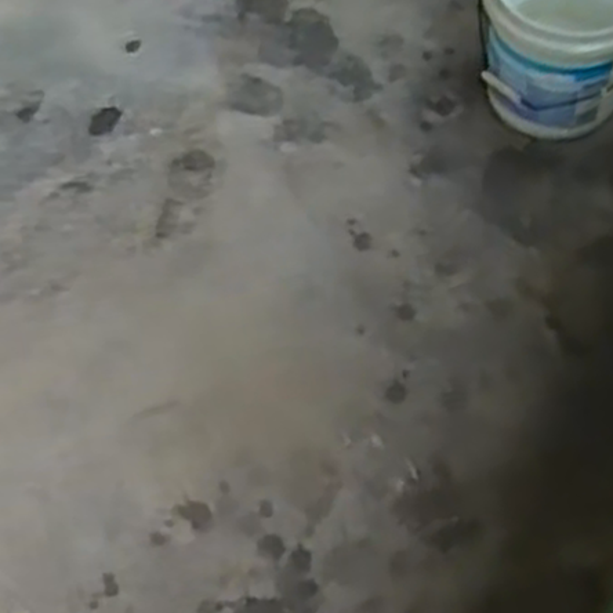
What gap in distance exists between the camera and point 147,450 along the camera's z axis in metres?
1.24

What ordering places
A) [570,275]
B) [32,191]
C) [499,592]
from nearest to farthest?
1. [499,592]
2. [570,275]
3. [32,191]

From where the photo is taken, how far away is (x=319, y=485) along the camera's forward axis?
3.921 ft

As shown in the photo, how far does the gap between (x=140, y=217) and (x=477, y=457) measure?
21.41 inches

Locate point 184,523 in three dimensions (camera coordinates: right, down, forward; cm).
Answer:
(-14.0, 24.9, 118.8)

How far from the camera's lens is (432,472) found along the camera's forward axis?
1193mm

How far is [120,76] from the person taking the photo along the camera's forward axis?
153.0 centimetres

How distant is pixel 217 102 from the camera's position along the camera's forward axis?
58.61 inches

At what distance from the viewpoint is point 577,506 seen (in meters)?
1.14

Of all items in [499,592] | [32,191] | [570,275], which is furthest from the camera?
[32,191]

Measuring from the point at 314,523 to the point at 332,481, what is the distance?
5.5cm

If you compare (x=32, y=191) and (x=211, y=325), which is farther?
(x=32, y=191)

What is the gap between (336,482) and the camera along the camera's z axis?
1195 millimetres

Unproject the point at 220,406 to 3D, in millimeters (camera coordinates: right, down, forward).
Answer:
(-103, 121, 1259)

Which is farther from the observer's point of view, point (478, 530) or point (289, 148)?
point (289, 148)

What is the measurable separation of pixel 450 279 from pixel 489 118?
257mm

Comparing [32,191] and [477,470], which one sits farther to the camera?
[32,191]

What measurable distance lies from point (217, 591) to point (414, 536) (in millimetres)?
229

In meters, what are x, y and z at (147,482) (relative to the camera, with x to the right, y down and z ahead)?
(-0.186, 0.205, 1.216)

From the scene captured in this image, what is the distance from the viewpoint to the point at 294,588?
113.6cm

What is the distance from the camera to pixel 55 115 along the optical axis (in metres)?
1.50

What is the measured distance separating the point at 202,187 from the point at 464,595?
64.1cm

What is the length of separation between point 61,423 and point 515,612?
22.71 inches
